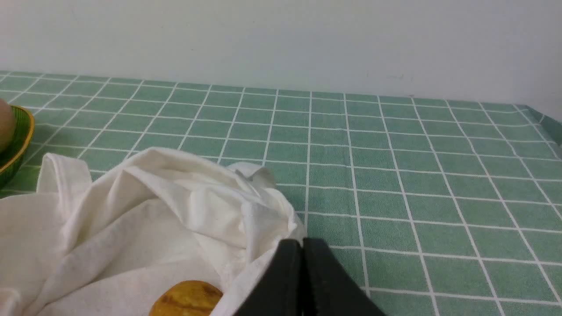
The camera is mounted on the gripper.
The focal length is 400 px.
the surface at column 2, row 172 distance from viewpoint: 358 mm.
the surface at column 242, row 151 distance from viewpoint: 437 mm.
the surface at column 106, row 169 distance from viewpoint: 401 mm.
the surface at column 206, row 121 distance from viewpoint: 491 mm.
